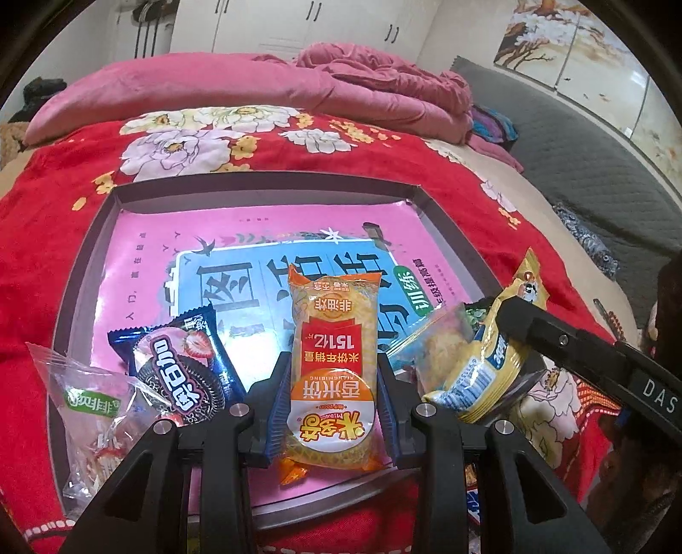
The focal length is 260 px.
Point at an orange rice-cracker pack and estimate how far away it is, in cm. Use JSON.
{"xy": [330, 422], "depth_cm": 9.3}
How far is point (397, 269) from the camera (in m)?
0.212
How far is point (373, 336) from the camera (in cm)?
11.0
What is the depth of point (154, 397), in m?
0.086
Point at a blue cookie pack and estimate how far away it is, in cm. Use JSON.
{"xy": [181, 358], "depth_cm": 9.9}
